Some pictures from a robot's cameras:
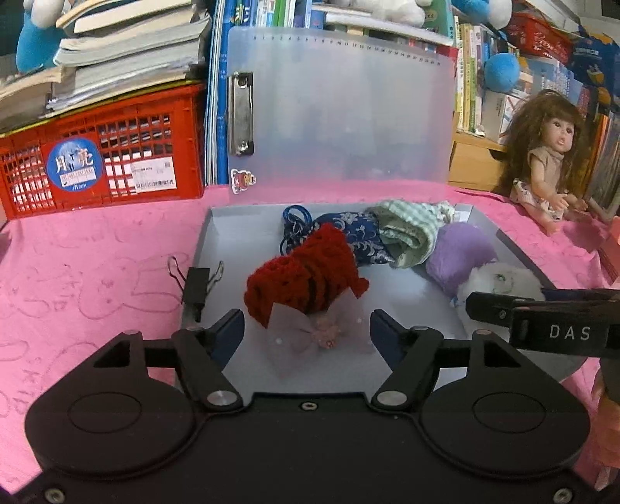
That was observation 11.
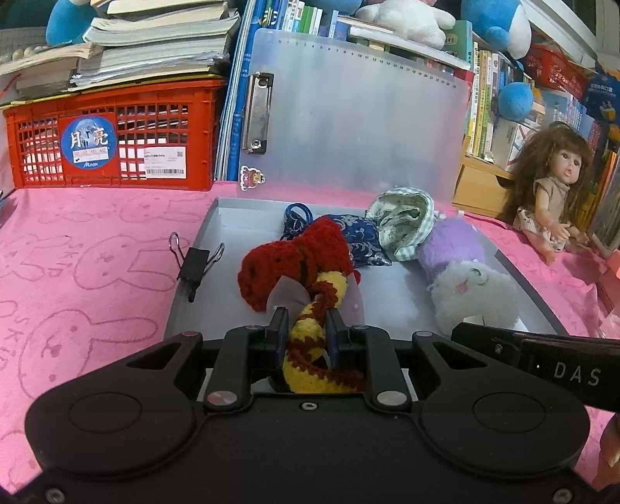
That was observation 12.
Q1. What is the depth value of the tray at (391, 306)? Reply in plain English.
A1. Roughly 221 millimetres from the viewpoint.

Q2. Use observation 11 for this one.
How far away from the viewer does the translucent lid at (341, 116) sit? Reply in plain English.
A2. It's about 347 millimetres away.

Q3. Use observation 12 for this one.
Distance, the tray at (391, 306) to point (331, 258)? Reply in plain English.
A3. Best guess: 68 millimetres.

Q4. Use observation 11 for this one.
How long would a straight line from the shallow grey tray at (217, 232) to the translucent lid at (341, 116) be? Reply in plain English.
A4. Estimated: 217 millimetres.

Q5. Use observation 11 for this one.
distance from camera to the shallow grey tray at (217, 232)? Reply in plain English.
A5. About 266 millimetres from the camera.

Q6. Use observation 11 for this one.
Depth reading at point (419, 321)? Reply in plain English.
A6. It's 205 millimetres away.

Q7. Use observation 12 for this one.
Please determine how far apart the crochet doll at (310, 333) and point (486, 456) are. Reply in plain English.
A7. About 98 millimetres.

